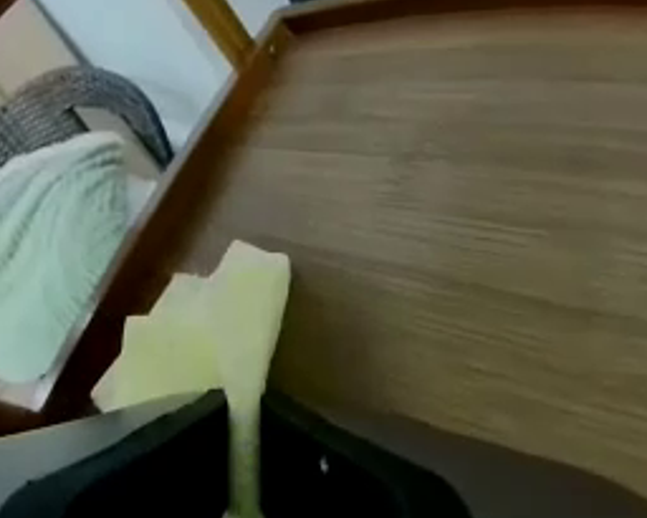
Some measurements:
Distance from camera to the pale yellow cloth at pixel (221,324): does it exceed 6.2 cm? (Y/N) Y.
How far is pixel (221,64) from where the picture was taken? ~52.1 cm.
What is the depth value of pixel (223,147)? ~17.6 cm.
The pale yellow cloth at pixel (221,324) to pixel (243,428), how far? ~3.1 cm.
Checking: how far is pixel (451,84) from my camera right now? ~14.1 cm.
